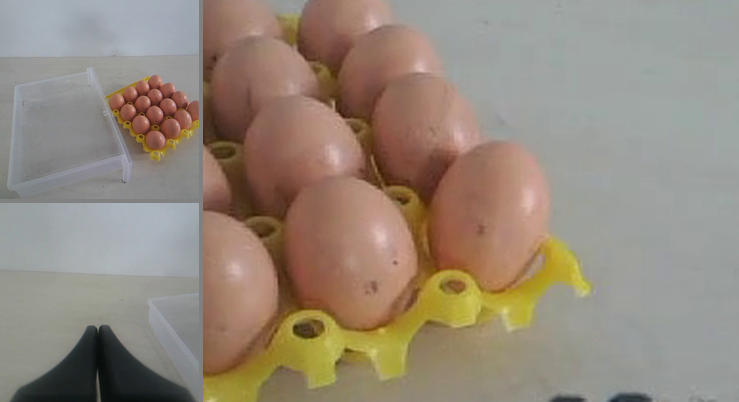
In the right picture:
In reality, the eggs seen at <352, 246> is 4.0 cm wide.
